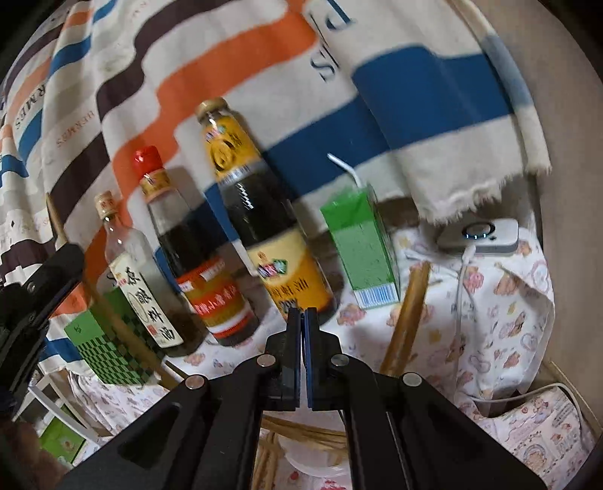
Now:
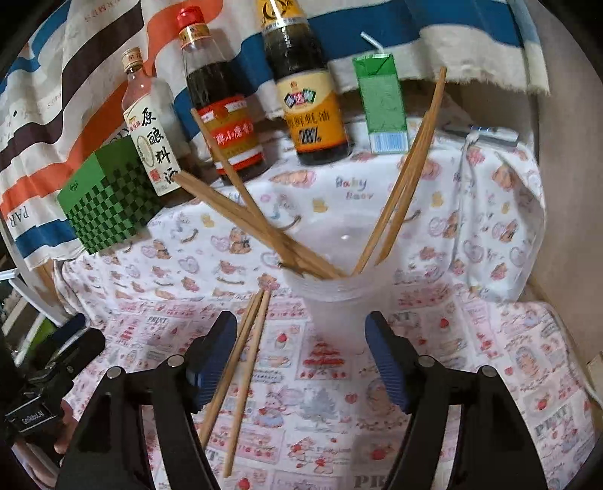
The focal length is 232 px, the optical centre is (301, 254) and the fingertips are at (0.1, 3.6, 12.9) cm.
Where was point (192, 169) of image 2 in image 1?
[185, 324]
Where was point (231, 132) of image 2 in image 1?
[212, 301]
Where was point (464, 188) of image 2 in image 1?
[463, 313]
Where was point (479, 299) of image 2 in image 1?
[484, 418]
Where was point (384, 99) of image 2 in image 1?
[364, 252]
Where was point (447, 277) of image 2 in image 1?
[454, 399]
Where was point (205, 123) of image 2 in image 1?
[185, 292]
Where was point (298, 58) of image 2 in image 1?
[260, 224]
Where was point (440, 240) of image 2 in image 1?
[444, 366]
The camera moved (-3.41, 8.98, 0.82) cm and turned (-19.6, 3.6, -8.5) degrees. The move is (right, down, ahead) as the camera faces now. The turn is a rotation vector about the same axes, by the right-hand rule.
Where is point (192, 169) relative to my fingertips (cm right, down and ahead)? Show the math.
Match in image 1: (185, 324)
Lens distortion: too large to triangulate
Estimated depth ≈ 27.6 cm
Right of the camera ≈ -15.0 cm
Down from the camera ≈ -11.6 cm
Offset = (right, down, depth) - fingertips = (-15.0, -11.6, 27.6) - (0.1, 3.6, 12.9) = (-15.1, -15.2, 14.7) cm
If I closed now, would that point be between the fingertips? no
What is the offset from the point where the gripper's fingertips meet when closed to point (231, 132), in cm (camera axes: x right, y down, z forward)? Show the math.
Match in image 1: (212, 301)
Lens distortion: too large to triangulate
Estimated depth ≈ 22.3 cm
Right of the camera ≈ -7.8 cm
Down from the camera ≈ -13.5 cm
Offset = (right, down, depth) - fingertips = (-7.8, -13.5, 22.3) - (0.1, 3.6, 12.9) = (-7.9, -17.1, 9.4) cm
If I closed now, would that point be between the fingertips? no
